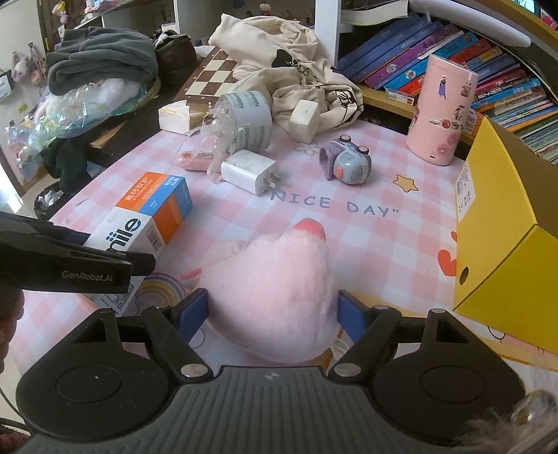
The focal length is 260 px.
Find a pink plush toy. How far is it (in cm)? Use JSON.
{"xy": [276, 283], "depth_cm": 12.0}
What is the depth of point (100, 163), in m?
0.376
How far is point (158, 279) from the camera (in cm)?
21.5
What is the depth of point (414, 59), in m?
0.356
